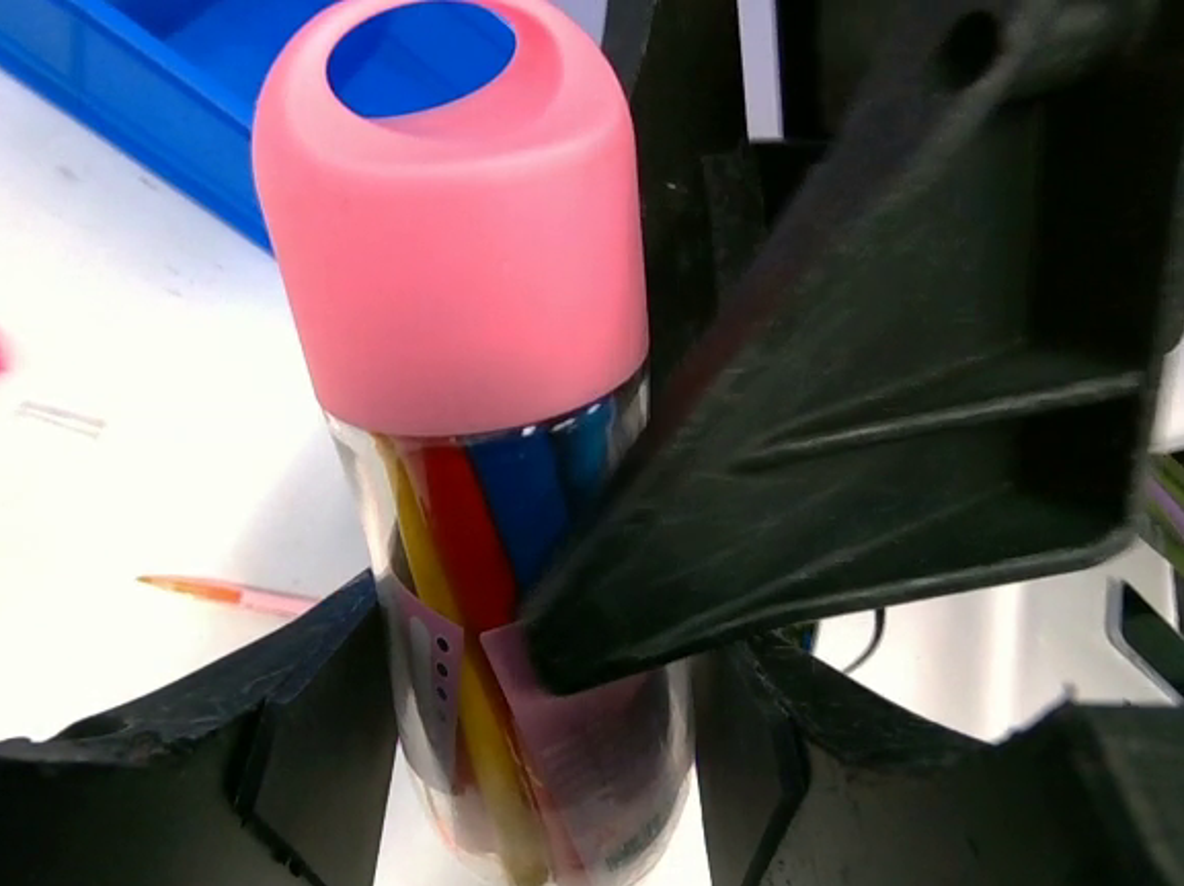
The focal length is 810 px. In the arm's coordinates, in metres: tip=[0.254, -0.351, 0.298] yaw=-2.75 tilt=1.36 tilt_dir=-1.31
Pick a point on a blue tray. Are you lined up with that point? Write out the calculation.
Blue tray: at (163, 76)
Going straight down, the gripper lands at: (548, 589)
Offset right in the image ~ -0.110 m
Offset up in the image ~ 0.287 m
Image right, in the arm's axes = (cos(yaw), sin(yaw)) = (cos(-2.75), sin(-2.75)) = (-0.924, -0.382)
Image up, in the arm's axes = (-sin(yaw), cos(yaw)) = (0.382, -0.924)
Move = offset right * image right + offset up * image up = -0.110 * (-0.924, -0.382) + 0.287 * (0.382, -0.924) = (0.211, -0.223) m
Target = tip + move = (0.254, -0.351) + (0.211, -0.223) = (0.465, -0.574) m
Distance to move = sqrt(0.211**2 + (-0.223)**2) = 0.307 m
Lined up (within 0.02 m)? 0.307 >= 0.02, so no
